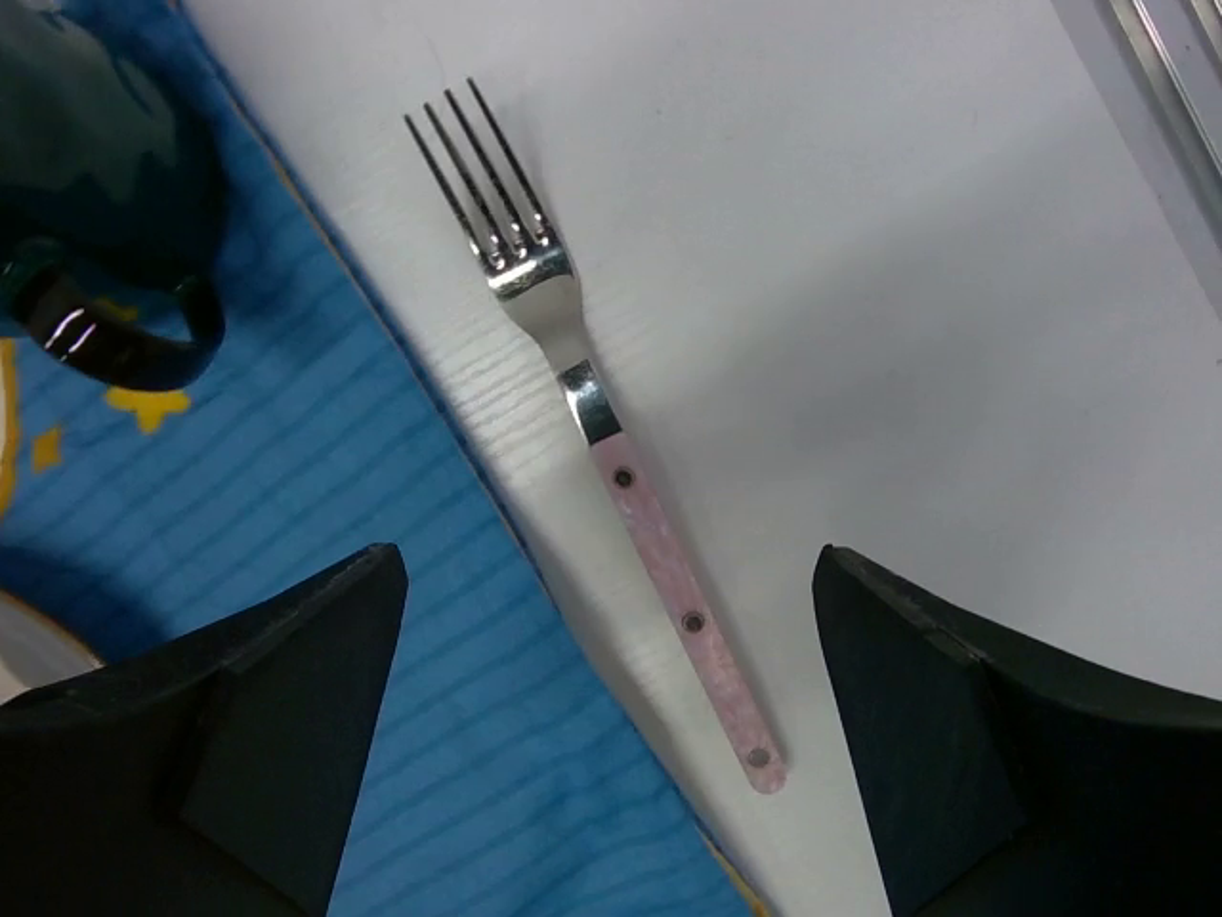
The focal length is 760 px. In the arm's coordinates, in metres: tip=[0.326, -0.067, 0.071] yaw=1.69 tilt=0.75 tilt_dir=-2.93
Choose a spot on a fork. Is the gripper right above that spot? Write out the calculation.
Fork: pixel (571, 383)
Going straight down, the gripper lands at: (627, 505)
Gap right in the image ~ -0.016 m
Gap up in the image ~ 0.034 m
Image right, in the arm's axes = (cos(yaw), sin(yaw)) = (cos(1.69), sin(1.69)) = (-0.119, 0.993)
Image up, in the arm's axes = (-sin(yaw), cos(yaw)) = (-0.993, -0.119)
Move = gap right * image right + gap up * image up = -0.016 * (-0.119, 0.993) + 0.034 * (-0.993, -0.119) = (-0.032, -0.020) m
Target = tip + move = (0.326, -0.067) + (-0.032, -0.020) = (0.294, -0.087) m
Distance to move = sqrt((-0.032)**2 + (-0.020)**2) = 0.038 m
Lined up (within 0.02 m)? 0.038 >= 0.02, so no
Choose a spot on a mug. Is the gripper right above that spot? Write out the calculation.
Mug: pixel (98, 170)
Going straight down, the gripper lands at: (627, 505)
Gap right in the image ~ -0.115 m
Gap up in the image ~ 0.083 m
Image right, in the arm's axes = (cos(yaw), sin(yaw)) = (cos(1.69), sin(1.69)) = (-0.119, 0.993)
Image up, in the arm's axes = (-sin(yaw), cos(yaw)) = (-0.993, -0.119)
Move = gap right * image right + gap up * image up = -0.115 * (-0.119, 0.993) + 0.083 * (-0.993, -0.119) = (-0.069, -0.124) m
Target = tip + move = (0.326, -0.067) + (-0.069, -0.124) = (0.257, -0.191) m
Distance to move = sqrt((-0.069)**2 + (-0.124)**2) = 0.142 m
Lined up (within 0.02 m)? 0.142 >= 0.02, so no
